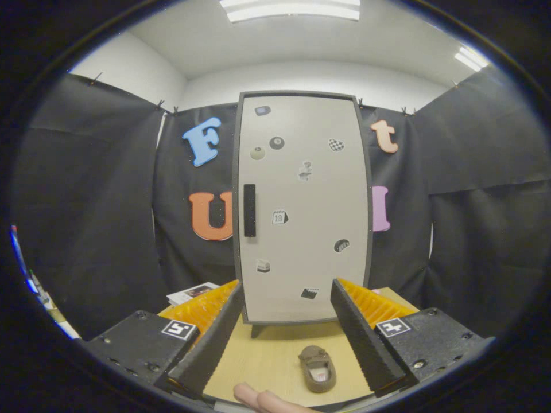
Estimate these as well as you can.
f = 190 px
the camera and the tall pale shoe cabinet at (x=303, y=206) less than 0.3 m apart? (Y/N)

N

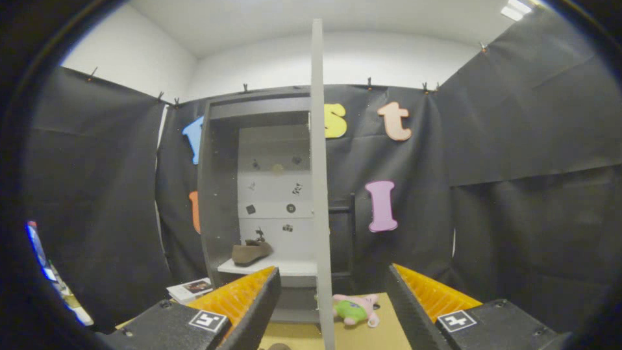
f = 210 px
the camera and pixel (x=508, y=215) less than 0.98 m apart? (Y/N)

Y

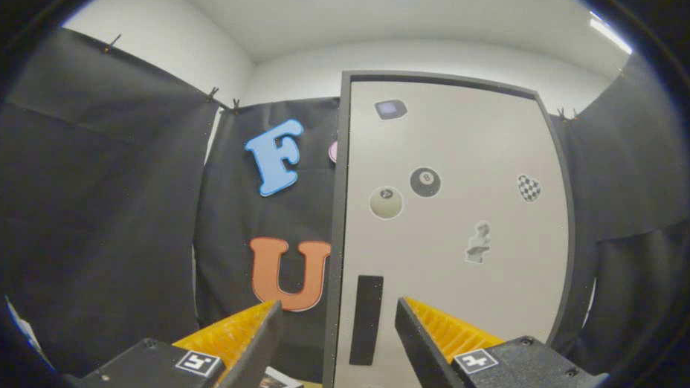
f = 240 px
the camera and the black vertical handle at (x=366, y=319) less than 0.1 m apart? (Y/N)

N

